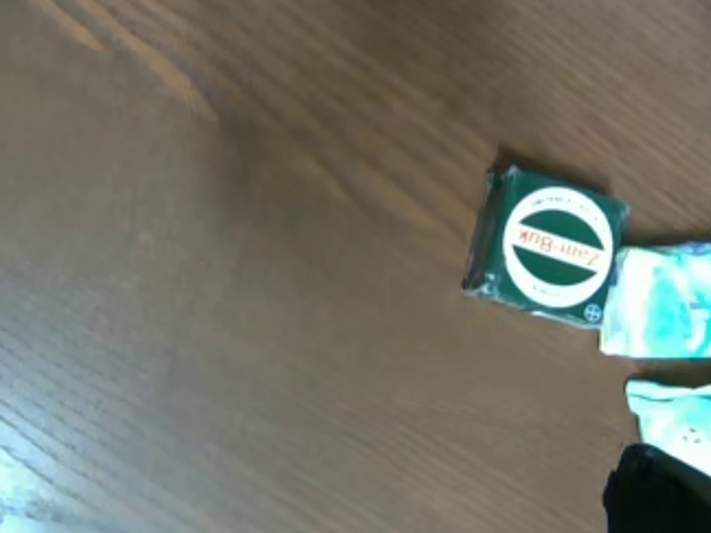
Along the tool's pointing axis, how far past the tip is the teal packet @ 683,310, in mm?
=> 213 mm
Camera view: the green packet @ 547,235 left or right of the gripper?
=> right
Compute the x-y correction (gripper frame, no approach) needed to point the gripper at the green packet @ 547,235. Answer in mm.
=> 134 mm to the right and 73 mm down
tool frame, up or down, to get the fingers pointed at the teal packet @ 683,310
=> down
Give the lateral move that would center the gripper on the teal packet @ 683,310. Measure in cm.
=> 20 cm to the right
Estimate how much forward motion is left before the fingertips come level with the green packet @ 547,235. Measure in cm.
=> 23 cm
